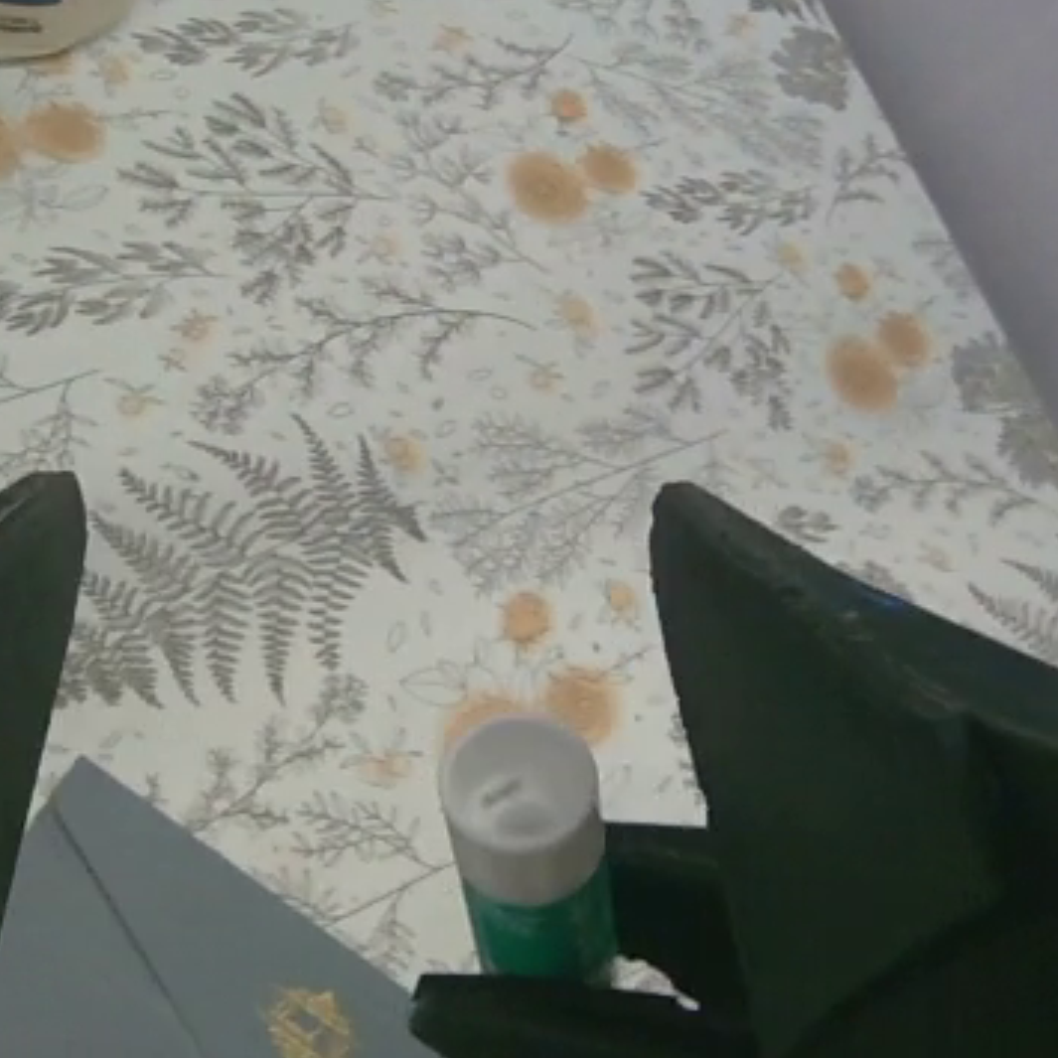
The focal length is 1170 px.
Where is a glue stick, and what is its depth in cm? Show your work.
Pixel: (520, 785)
Edge pixels: (458, 860), (604, 844)
Span in pixels = sqrt((604 - 458)^2 + (860 - 844)^2) = 147 px
Real span ≈ 1.8 cm
Distance = focal length * real span / span in pixels = 1170 * 1.8 / 147 = 14.3 cm
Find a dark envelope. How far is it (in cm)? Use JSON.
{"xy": [147, 958], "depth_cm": 36.2}
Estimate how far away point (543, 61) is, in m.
0.595
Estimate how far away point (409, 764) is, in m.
0.418
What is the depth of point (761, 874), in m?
0.110
